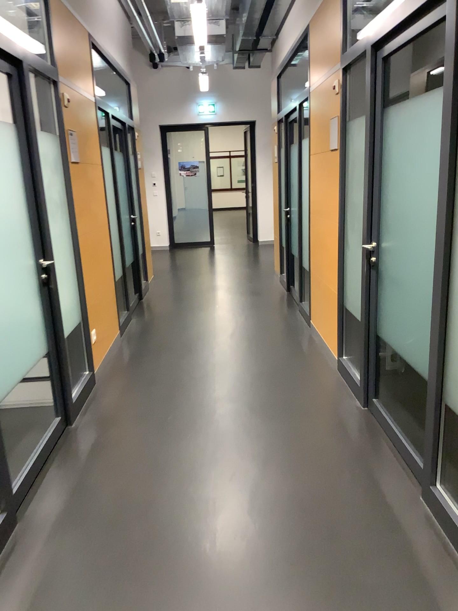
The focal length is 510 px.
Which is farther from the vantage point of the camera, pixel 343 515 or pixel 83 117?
pixel 83 117

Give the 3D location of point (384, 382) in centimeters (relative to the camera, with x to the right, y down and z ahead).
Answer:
(95, 50, 310)

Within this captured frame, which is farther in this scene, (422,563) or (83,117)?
(83,117)

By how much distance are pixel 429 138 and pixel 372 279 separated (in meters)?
1.05

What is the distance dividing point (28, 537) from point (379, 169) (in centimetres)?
245

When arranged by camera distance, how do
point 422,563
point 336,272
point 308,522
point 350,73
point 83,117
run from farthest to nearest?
point 83,117 → point 336,272 → point 350,73 → point 308,522 → point 422,563

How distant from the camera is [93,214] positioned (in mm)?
3965

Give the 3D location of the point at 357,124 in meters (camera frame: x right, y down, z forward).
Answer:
(0.79, -1.06, 3.10)

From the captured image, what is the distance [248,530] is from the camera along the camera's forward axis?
2.11 meters

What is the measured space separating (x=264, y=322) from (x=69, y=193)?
224 centimetres

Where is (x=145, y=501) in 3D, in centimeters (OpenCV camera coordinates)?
(-38, 92, 233)

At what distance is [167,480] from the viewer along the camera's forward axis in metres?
2.49

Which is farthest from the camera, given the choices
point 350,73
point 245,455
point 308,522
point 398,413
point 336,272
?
point 336,272

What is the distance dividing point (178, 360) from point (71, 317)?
1.03 meters

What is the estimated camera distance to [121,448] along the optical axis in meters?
2.80

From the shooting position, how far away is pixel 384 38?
233 cm

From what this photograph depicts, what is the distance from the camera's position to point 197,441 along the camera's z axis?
2.84 m

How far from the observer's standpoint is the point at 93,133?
4.08m

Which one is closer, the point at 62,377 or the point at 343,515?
the point at 343,515

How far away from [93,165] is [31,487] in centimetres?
252

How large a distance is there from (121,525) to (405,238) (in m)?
1.79

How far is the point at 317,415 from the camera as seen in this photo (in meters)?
3.07

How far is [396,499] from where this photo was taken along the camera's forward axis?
2.25 m
